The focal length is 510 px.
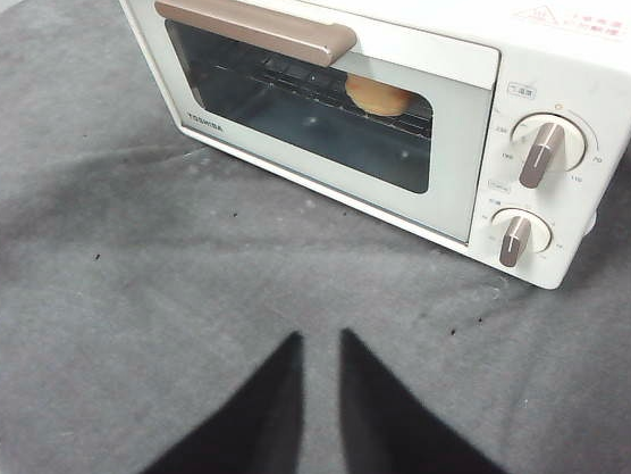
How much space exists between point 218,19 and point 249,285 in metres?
0.204

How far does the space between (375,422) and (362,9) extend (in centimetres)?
24.4

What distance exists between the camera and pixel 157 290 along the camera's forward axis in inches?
16.87

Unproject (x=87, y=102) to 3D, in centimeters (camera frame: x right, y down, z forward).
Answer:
(-26.6, -15.7, 60.0)

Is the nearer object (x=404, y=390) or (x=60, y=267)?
(x=404, y=390)

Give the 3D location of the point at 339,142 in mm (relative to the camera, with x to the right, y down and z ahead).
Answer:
(20, -76, 412)

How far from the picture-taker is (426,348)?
0.367 meters

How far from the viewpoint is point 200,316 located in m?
0.408

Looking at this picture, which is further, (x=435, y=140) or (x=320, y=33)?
(x=435, y=140)

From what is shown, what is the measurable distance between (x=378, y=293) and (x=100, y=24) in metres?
0.575

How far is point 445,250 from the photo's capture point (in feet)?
1.357

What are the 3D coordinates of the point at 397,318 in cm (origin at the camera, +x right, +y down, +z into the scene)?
(6.2, 6.1, 38.3)

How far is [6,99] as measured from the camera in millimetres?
627

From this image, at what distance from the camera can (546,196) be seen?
11.38 inches

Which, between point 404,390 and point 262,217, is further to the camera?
point 262,217

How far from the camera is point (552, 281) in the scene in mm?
343

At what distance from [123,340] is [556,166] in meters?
0.330

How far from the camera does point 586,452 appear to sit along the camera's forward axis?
31.4cm

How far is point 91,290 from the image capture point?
43.7cm

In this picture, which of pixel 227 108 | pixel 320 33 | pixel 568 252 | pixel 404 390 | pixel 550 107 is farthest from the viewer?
pixel 227 108

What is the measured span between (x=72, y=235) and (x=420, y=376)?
1.103 ft

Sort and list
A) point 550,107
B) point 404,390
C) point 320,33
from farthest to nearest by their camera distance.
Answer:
1. point 320,33
2. point 550,107
3. point 404,390

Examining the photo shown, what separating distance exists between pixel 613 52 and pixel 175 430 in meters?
0.338
